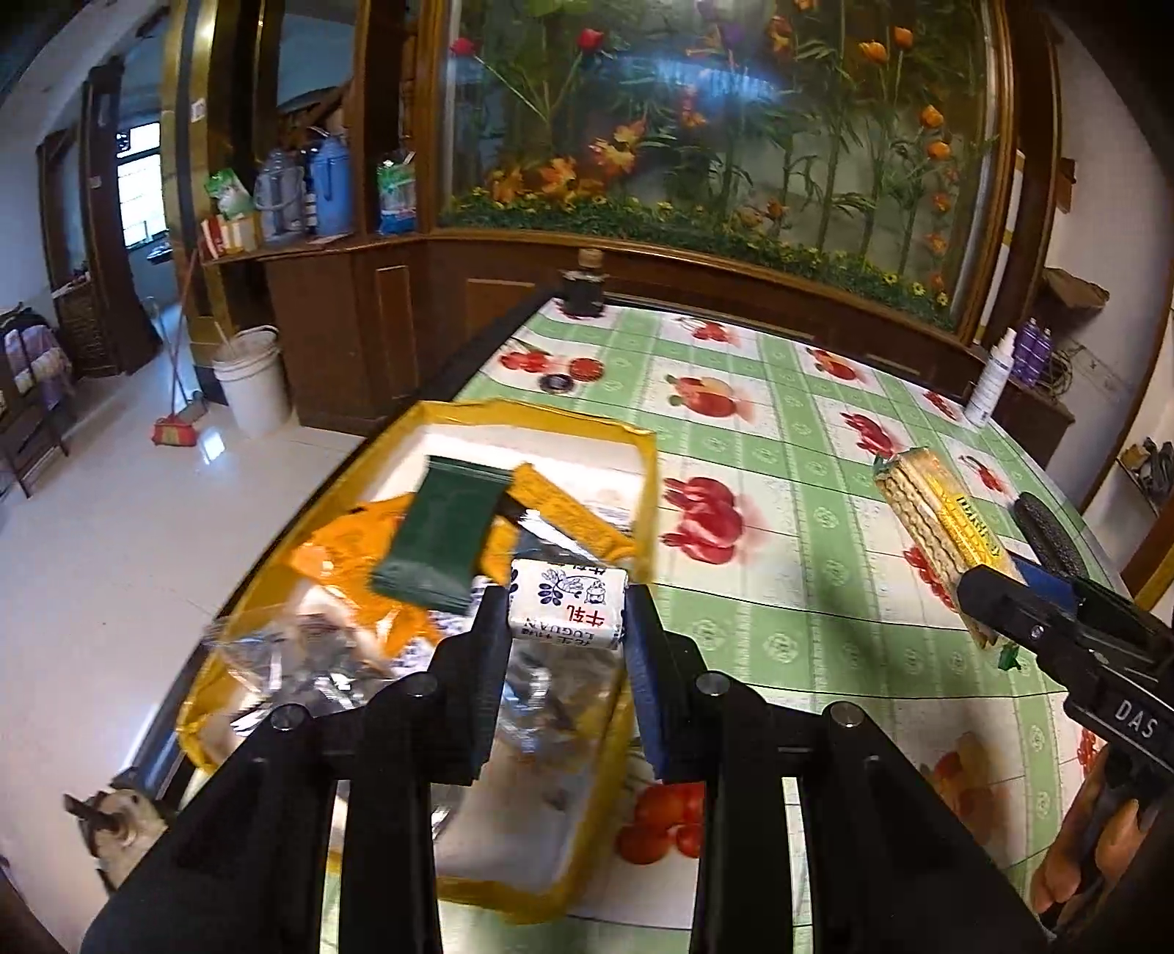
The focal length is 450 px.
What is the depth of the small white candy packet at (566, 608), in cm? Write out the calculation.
Physical size ~ 2.1 cm
Edges: (563, 644), (571, 564)
Apparent size = sqrt((571 - 563)**2 + (644 - 564)**2) = 80 px
Distance from the camera = focal length * physical size / apparent size = 450 * 2.1 / 80 = 11.8 cm
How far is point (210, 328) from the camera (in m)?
1.50
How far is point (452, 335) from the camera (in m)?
1.44
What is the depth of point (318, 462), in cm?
147.8
